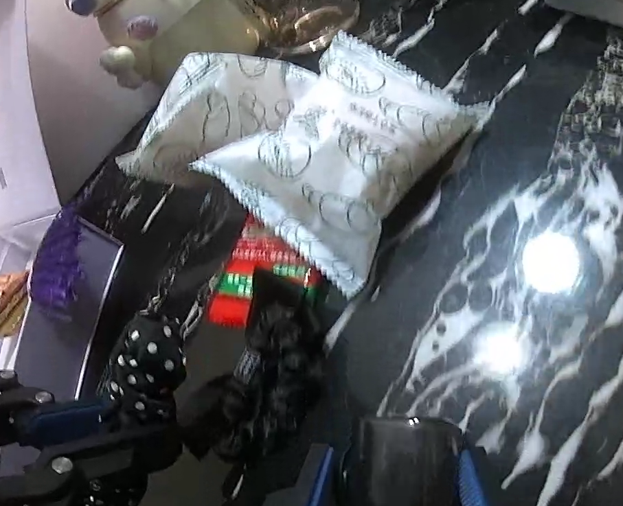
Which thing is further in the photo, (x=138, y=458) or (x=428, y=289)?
(x=428, y=289)

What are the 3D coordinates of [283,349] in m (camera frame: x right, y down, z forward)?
(-0.011, 0.036, 0.158)

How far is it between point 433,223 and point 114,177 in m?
0.30

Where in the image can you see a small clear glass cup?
(405, 488)

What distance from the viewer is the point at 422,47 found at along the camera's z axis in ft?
0.78

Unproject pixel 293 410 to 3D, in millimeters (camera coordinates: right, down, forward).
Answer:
(-9, 63, 163)

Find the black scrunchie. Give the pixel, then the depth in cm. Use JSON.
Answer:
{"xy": [275, 371], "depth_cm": 16.8}

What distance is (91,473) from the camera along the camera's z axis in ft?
0.33

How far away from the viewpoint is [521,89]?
0.19 m

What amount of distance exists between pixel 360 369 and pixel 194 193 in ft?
0.56

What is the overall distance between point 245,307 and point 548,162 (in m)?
0.15

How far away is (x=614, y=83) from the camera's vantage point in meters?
0.16

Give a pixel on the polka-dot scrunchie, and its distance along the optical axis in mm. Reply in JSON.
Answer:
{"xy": [147, 362], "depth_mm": 127}

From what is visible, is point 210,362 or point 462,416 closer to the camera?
point 462,416

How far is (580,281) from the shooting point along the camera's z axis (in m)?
0.13

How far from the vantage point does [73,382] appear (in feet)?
0.83

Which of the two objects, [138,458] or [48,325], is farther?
[48,325]

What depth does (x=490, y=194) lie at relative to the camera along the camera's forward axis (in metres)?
0.17

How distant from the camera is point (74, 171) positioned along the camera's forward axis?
0.37 meters

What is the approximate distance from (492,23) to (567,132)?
0.11 m
